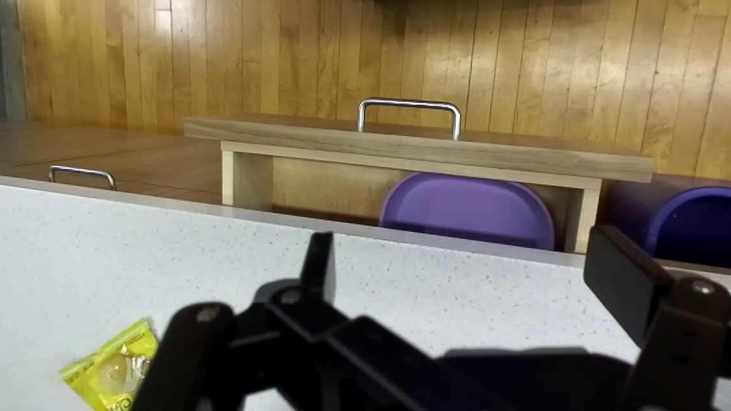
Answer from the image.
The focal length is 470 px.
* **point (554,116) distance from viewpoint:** 1202 millimeters
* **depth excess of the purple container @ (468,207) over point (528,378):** 420 millimeters
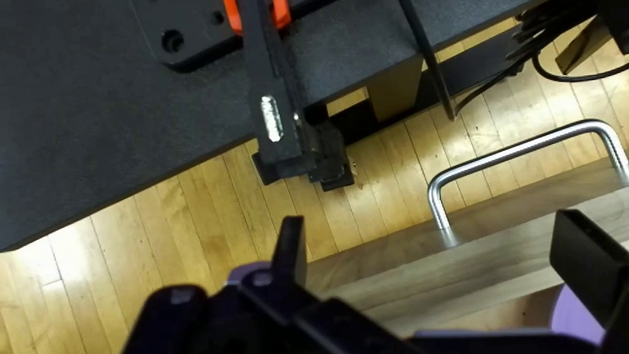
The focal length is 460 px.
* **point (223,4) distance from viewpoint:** 220 millimeters
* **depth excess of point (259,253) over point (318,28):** 867 millimeters
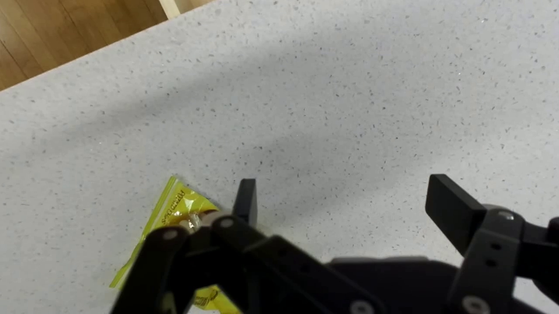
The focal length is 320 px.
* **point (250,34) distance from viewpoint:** 241 millimeters
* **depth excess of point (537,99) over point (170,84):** 44 millimeters
